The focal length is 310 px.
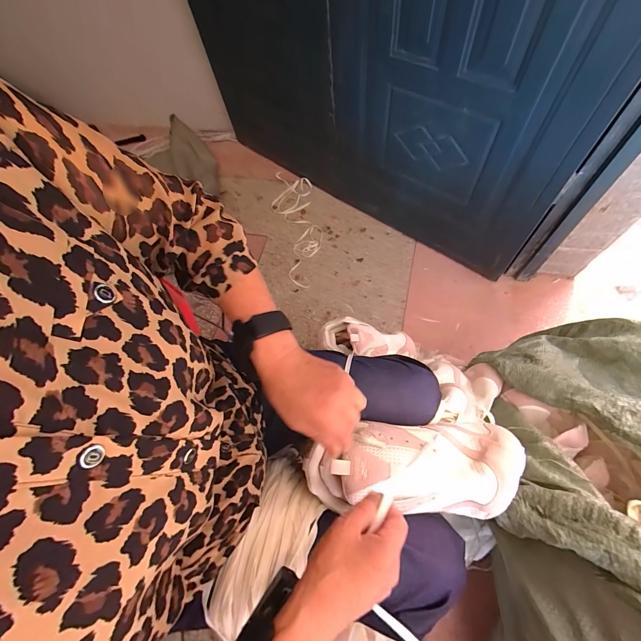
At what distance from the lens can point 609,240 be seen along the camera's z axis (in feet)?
2.732

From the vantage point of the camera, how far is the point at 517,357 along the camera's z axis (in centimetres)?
63.3

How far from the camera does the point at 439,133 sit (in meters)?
0.763

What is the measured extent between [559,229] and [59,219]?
1.007 meters

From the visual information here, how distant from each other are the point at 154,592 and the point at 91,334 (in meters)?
0.193

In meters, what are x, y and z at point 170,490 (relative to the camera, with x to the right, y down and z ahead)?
(-0.104, 0.119, 0.218)

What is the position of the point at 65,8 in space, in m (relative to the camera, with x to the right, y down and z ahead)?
(-0.974, -1.189, 1.193)

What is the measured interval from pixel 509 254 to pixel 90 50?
179.2 cm

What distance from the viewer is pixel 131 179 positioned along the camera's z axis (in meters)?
0.253

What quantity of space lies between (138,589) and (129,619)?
0.052 feet

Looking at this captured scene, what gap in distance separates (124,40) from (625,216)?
5.916 feet

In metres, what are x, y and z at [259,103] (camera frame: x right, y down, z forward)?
(-0.220, -0.788, 1.133)

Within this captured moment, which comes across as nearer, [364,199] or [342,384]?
[342,384]

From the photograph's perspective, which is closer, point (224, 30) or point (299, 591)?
point (299, 591)

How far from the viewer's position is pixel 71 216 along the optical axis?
189mm

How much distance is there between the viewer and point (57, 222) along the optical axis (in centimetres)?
18.4

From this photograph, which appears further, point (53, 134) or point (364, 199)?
point (364, 199)

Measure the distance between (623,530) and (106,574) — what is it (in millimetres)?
520

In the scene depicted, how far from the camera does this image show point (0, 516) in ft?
0.462

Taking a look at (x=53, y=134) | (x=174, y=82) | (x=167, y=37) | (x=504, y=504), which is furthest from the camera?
(x=174, y=82)

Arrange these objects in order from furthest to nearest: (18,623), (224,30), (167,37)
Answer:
(167,37)
(224,30)
(18,623)

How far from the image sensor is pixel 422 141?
79.1cm

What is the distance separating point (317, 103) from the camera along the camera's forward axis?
935 mm
